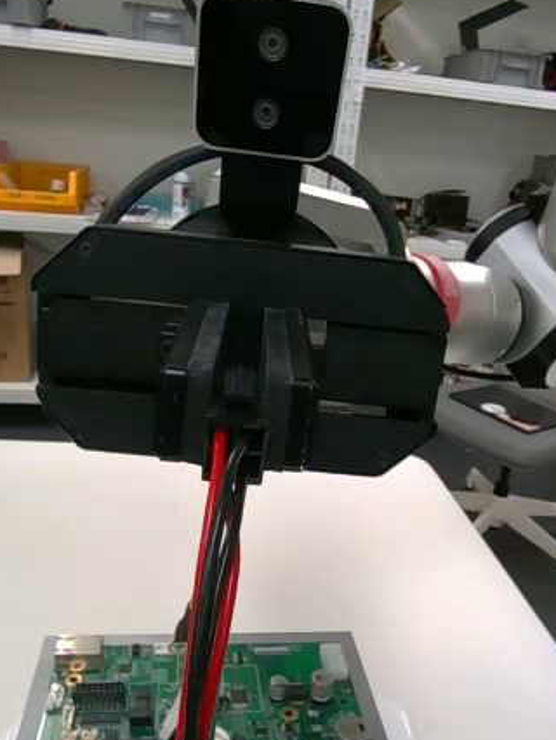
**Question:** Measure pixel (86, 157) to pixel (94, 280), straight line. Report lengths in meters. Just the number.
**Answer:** 2.641

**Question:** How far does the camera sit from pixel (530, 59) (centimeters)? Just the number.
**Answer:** 257.0

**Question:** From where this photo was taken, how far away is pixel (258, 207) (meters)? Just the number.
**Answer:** 0.237

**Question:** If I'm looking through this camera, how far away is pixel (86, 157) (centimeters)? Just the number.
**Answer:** 262.8

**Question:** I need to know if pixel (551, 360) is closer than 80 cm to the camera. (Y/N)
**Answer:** Y

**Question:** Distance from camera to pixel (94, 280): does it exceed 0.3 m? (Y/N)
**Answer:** N

